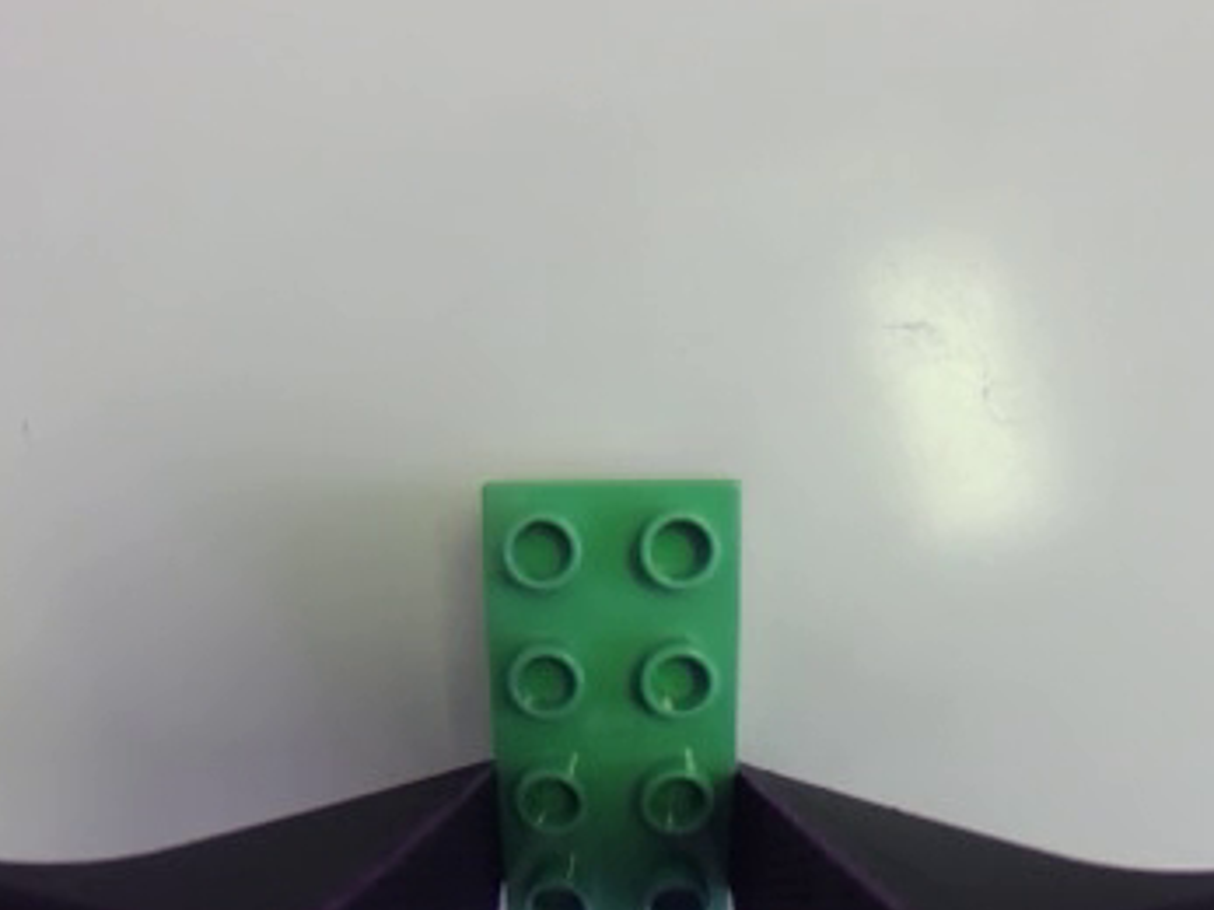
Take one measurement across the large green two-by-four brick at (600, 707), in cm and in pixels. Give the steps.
Actual size ≈ 3.3 cm
Edges: (491, 707), (736, 707)
Size in pixels = 736 − 491 = 245 px
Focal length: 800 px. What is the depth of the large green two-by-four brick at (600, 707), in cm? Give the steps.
Distance = focal length × actual size / size in pixels = 800 × 3.3 / 245 = 10.8 cm
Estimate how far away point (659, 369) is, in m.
0.12
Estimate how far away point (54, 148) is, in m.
0.13
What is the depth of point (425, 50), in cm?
12.0
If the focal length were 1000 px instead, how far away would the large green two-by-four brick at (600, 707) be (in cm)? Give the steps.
Distance = focal length × actual size / size in pixels = 1000 × 3.3 / 245 = 13.5 cm
